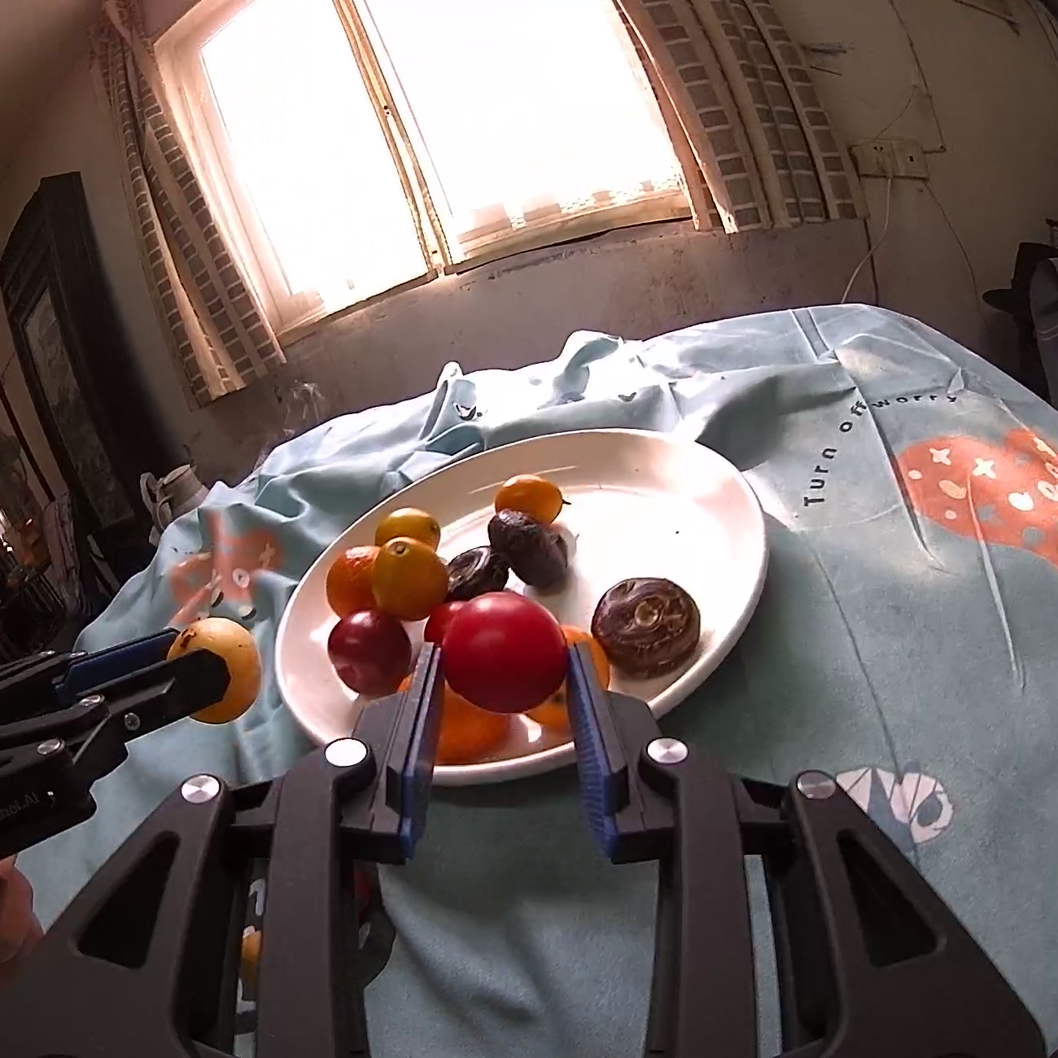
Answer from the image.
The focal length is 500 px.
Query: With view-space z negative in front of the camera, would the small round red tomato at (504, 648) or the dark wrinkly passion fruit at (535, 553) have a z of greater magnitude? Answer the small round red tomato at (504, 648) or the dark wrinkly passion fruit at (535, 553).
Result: the dark wrinkly passion fruit
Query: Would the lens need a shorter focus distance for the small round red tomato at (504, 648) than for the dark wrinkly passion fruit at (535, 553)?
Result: yes
